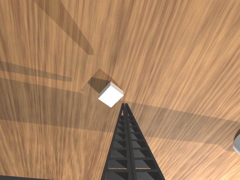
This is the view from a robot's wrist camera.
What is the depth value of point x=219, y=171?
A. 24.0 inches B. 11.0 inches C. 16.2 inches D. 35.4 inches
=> B. 11.0 inches
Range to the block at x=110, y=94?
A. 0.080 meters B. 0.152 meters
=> B. 0.152 meters
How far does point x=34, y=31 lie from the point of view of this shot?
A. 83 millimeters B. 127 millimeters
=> B. 127 millimeters
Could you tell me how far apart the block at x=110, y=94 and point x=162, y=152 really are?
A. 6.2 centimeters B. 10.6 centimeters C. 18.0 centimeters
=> C. 18.0 centimeters
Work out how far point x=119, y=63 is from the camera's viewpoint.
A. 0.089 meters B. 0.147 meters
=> B. 0.147 meters
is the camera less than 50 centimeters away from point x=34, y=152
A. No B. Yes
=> B. Yes
